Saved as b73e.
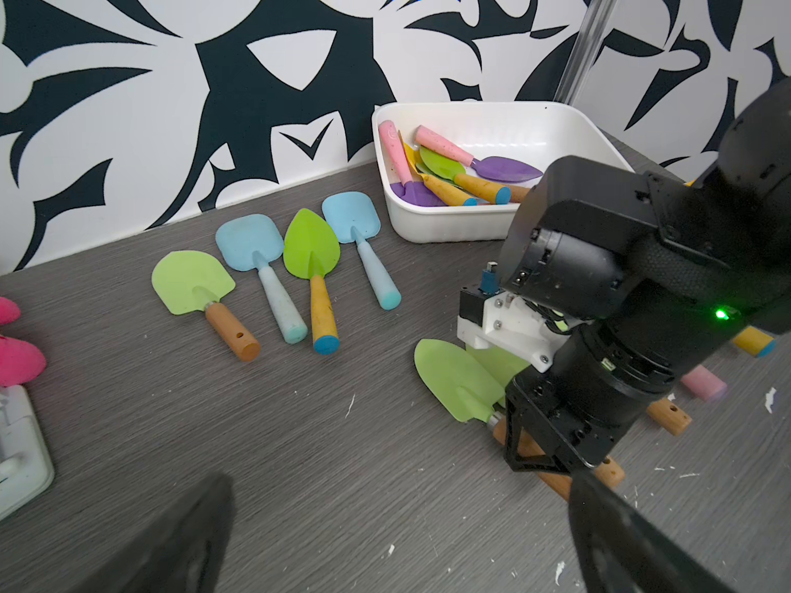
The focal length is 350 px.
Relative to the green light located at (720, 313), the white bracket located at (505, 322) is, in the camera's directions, 58mm to the left, 11mm down and 123mm forward.
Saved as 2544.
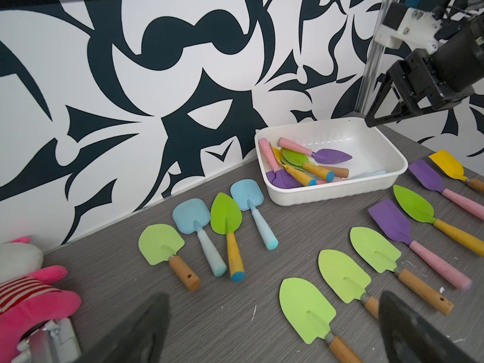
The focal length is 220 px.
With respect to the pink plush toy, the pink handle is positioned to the right in the frame.
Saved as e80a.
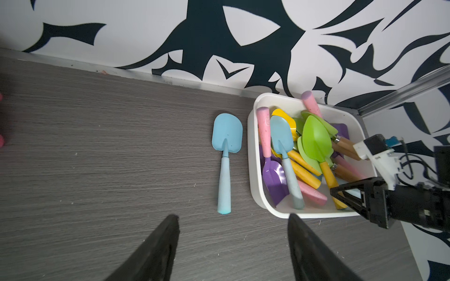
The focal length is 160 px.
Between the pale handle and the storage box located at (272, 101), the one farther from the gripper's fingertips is the storage box.
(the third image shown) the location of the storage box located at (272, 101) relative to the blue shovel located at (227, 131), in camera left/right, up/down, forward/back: 109mm to the right, 68mm up and 12mm forward
